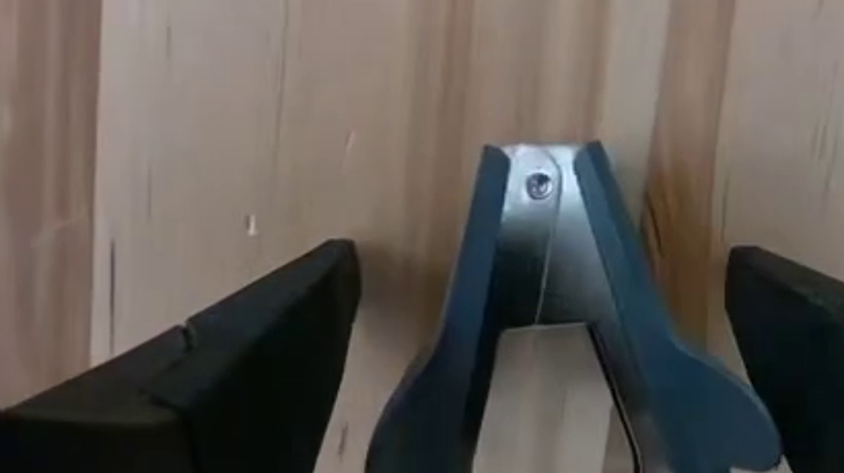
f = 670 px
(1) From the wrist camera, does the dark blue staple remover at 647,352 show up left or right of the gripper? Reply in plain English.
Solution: Relative to the end effector, the dark blue staple remover at 647,352 falls on the right.
